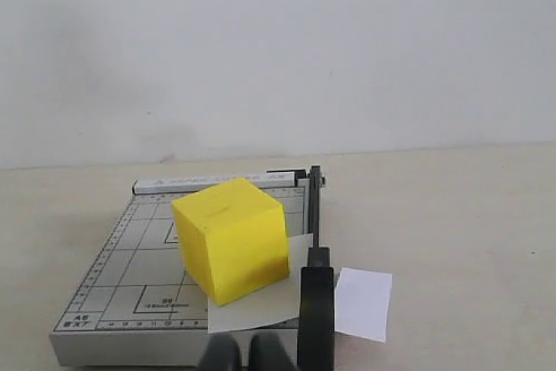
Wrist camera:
Looking at the yellow cube at pixel (229, 224), how wide is it (mm)? Reply in plain English. About 81 millimetres, judging by the image.
Depth estimate for the yellow cube at pixel (229, 224), please. [mm] Reply in plain English. 370 millimetres, roughly.
